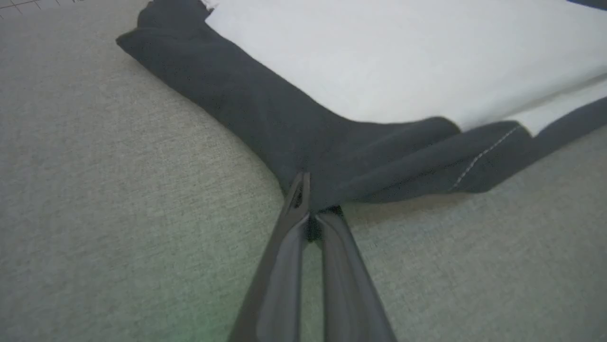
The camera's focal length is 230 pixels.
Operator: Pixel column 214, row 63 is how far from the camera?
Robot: The camera is 14.7 centimetres from pixel column 214, row 63.
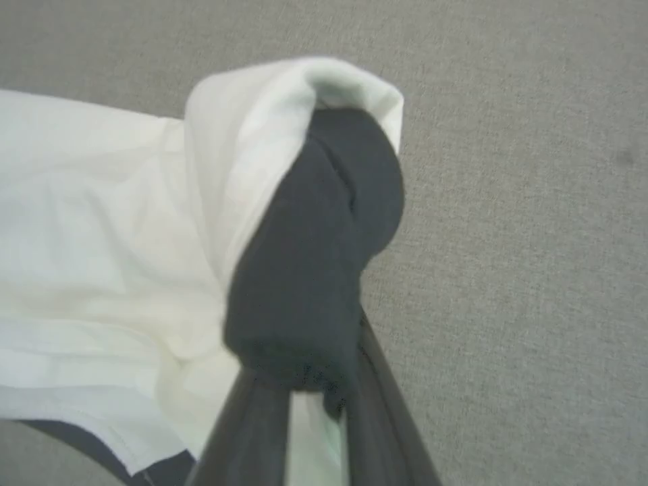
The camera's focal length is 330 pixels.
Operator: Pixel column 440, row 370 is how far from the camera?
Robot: The camera is 17.1 centimetres from pixel column 440, row 370.
